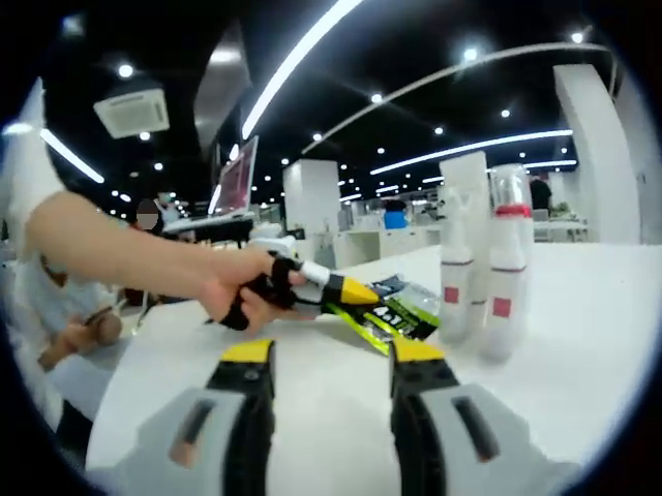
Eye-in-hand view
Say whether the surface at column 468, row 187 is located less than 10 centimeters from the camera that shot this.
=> no
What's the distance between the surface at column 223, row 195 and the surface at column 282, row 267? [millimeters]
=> Roughly 644 millimeters.
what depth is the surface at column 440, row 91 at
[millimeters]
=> About 2286 millimeters from the camera.
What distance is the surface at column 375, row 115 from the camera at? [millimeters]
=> 3208 millimeters or so.
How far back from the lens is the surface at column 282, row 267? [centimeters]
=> Maybe 24 centimeters.
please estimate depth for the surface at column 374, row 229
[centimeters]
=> The camera is 329 centimeters from the surface at column 374, row 229.
